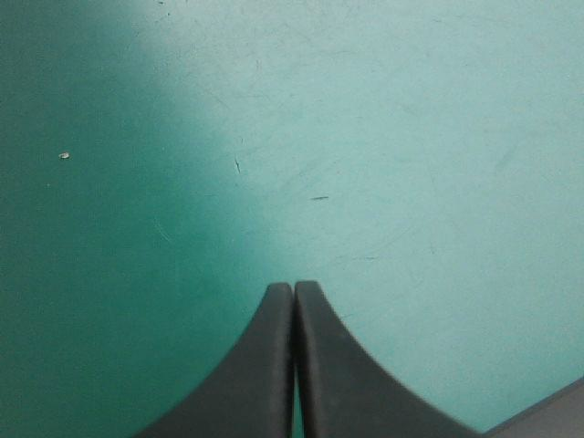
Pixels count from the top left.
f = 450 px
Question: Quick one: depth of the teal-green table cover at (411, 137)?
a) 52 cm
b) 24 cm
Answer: b

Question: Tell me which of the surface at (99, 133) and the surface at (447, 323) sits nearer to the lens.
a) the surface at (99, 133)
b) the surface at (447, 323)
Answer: b

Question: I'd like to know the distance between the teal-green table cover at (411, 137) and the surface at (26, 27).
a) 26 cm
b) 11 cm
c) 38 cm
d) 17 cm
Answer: a

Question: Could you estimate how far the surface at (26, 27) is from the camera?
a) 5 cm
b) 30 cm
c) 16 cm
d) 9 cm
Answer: b

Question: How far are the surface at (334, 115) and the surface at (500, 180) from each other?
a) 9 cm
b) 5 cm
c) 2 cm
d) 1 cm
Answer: a

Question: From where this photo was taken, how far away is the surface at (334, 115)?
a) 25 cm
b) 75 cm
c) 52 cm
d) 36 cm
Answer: a

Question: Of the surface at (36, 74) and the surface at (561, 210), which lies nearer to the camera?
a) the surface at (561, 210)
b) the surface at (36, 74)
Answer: a

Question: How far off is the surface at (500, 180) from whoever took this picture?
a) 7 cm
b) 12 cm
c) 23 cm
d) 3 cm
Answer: c

